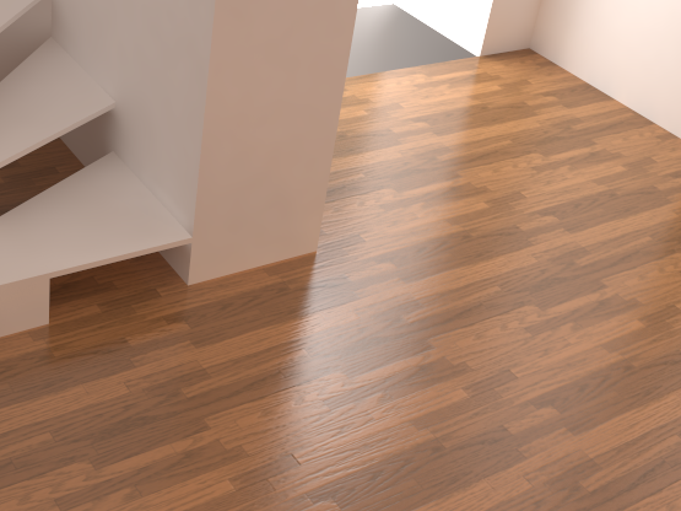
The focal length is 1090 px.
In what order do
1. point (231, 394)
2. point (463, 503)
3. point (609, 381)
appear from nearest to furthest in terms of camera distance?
point (463, 503) → point (231, 394) → point (609, 381)

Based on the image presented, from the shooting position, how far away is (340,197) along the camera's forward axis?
408cm

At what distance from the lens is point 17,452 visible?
9.19 ft

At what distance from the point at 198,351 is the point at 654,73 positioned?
9.22 feet

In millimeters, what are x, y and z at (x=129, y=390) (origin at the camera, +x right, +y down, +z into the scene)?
(-585, 371, 3049)

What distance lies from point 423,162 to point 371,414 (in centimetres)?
155

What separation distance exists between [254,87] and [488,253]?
3.83 feet

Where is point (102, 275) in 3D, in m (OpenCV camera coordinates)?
(-0.75, 0.06, 3.46)

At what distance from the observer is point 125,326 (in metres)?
3.27

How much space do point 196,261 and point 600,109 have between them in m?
2.45

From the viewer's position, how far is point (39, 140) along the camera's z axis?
3.35 meters

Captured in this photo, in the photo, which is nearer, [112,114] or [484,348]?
[484,348]

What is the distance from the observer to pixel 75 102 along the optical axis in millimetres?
3590

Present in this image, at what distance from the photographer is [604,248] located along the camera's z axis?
405cm

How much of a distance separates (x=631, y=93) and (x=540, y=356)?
7.00ft

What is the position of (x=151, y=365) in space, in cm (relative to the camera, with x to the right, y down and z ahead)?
(-54, 31, 315)

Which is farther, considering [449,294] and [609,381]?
[449,294]

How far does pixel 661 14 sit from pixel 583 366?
7.07ft

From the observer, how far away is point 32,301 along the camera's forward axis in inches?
124

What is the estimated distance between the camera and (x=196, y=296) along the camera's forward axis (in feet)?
11.3

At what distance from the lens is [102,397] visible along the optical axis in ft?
9.88

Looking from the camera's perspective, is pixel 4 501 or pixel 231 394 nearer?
pixel 4 501

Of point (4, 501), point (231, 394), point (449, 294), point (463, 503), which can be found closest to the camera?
point (4, 501)
